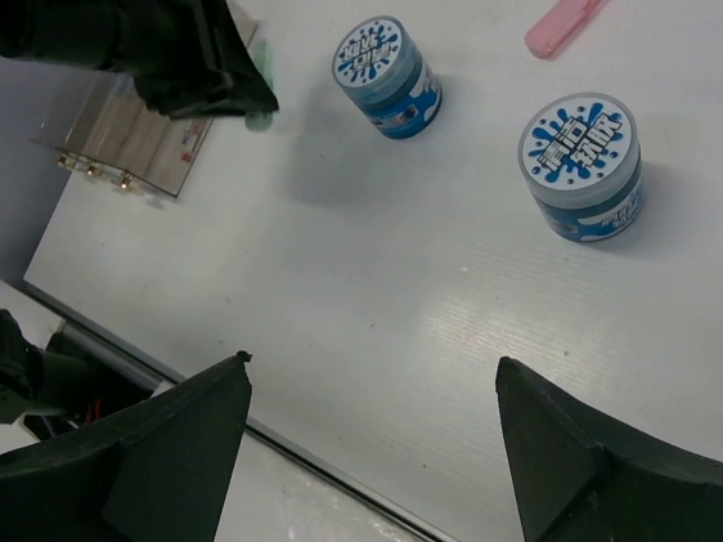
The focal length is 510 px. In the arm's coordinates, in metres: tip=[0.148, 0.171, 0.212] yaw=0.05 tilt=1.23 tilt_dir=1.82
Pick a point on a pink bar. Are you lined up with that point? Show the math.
Pink bar: pixel (564, 32)
Spot straight below the gripper: (539, 421)
Offset right in the picture ≈ 0.043 m
Offset up in the picture ≈ 0.280 m
Picture right, in the arm's axes = (cos(yaw), sin(yaw)) = (cos(0.05), sin(0.05)) = (0.999, 0.050)
Picture up, in the arm's axes = (-sin(yaw), cos(yaw)) = (-0.050, 0.999)
Move = offset right × picture right + offset up × picture up = 0.043 × (0.999, 0.050) + 0.280 × (-0.050, 0.999) = (0.029, 0.282) m
New position = tip + move = (0.148, 0.171) + (0.029, 0.282) = (0.177, 0.453) m
Length of the move = √(0.029² + 0.282²) = 0.283 m
Lined up (within 0.02 m)? 0.283 ≥ 0.02, so no
